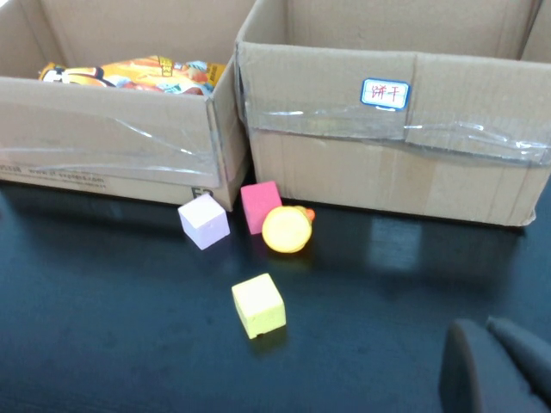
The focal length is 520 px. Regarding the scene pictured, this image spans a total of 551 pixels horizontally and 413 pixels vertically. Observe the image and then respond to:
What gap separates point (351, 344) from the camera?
45.2 cm

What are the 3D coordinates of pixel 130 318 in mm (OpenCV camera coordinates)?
(-131, 92, 479)

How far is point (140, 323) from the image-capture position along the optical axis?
1.556ft

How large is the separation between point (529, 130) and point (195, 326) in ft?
1.078

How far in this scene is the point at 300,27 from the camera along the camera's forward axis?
618mm

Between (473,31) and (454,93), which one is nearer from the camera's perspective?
(454,93)

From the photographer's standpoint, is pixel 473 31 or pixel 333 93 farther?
pixel 473 31

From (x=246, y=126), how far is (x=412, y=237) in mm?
201

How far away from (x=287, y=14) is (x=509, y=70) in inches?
11.60

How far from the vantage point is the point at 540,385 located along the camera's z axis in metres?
0.092

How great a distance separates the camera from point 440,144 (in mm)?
463

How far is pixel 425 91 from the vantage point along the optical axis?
1.393 ft

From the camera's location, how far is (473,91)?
1.359 ft

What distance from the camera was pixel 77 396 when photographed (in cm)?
43.1

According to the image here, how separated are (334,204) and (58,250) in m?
0.291

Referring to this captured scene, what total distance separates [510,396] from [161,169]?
487mm

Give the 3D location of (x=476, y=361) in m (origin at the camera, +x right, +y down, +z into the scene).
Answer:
(0.037, 0.026, 0.095)

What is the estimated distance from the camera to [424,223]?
0.543 meters

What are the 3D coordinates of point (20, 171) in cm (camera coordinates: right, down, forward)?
(-28.7, -5.2, 59.6)

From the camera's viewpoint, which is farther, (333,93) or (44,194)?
(44,194)

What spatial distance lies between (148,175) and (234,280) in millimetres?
150
